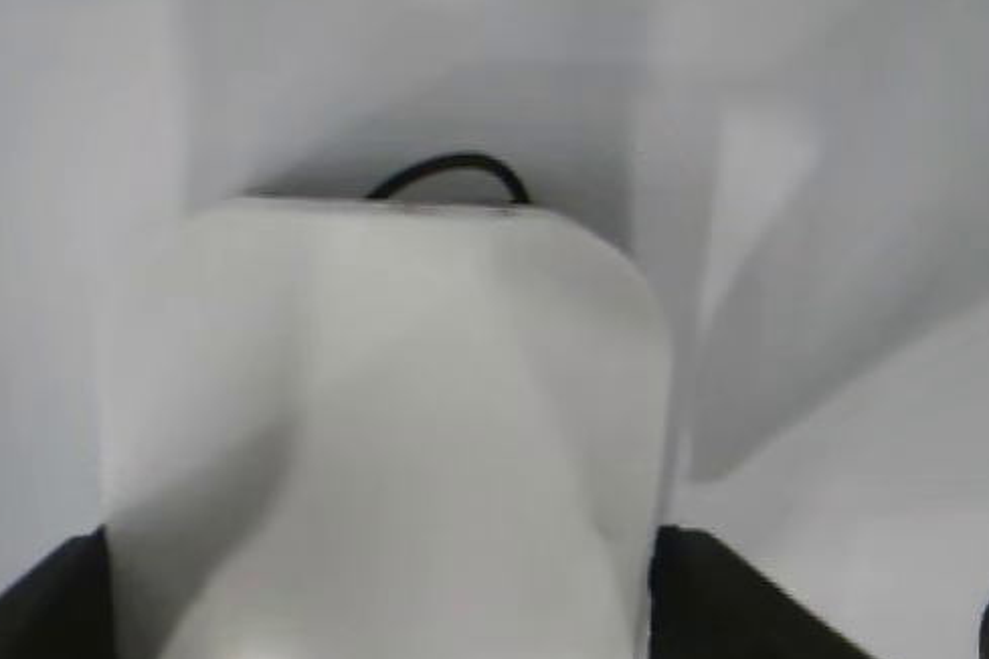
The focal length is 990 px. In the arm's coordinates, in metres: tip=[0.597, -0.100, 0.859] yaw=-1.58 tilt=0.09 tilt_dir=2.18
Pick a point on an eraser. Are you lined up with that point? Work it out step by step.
Eraser: pixel (389, 546)
Going straight down, the gripper lands at: (383, 598)
Gap right in the picture ≈ 0.001 m
Gap up in the picture ≈ 0.011 m
Picture right, in the arm's axes = (cos(yaw), sin(yaw)) = (cos(-1.58), sin(-1.58)) = (-0.009, -1.000)
Picture up, in the arm's axes = (-sin(yaw), cos(yaw)) = (1.000, -0.009)
Move = gap right × picture right + gap up × picture up = 0.001 × (-0.009, -1.000) + 0.011 × (1.000, -0.009) = (0.011, -0.001) m
New position = tip + move = (0.597, -0.100) + (0.011, -0.001) = (0.608, -0.101) m
Distance to move = √(0.011² + (-0.001)²) = 0.011 m
Lined up (within 0.02 m)? 0.011 < 0.02, so yes
